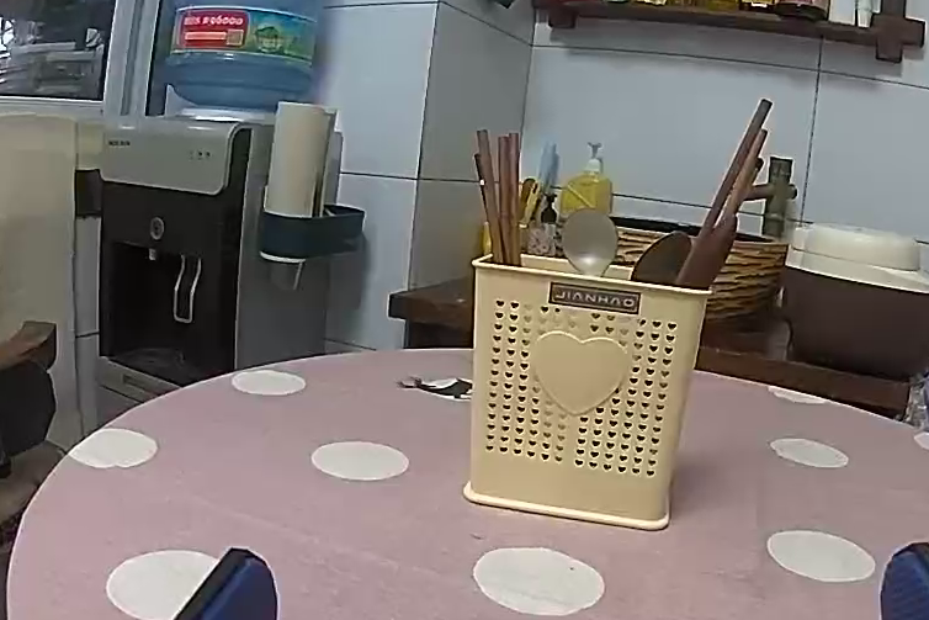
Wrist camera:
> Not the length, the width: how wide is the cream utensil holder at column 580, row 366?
~13.1 cm
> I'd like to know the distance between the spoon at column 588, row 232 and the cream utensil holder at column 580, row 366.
~8.7 cm
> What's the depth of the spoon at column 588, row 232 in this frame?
~47.7 cm
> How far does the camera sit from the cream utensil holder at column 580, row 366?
~45.6 cm
